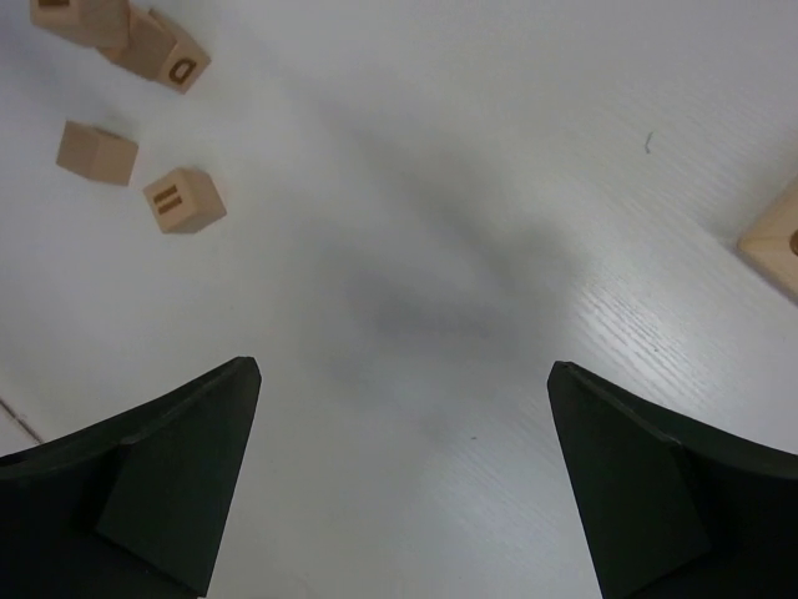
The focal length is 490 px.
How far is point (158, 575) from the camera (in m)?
0.09
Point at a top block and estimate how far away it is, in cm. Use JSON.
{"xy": [95, 24], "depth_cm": 24.0}
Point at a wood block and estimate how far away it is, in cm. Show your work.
Pixel: (183, 200)
Edges: (155, 215), (214, 186)
Span in the image = sqrt((214 - 155)^2 + (215 - 186)^2) = 66 px
Actual span: about 4.0 cm
Depth = focal length * actual span / span in the image = 490 * 4.0 / 66 = 29.7 cm
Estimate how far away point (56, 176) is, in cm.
34.3
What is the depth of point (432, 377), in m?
0.30
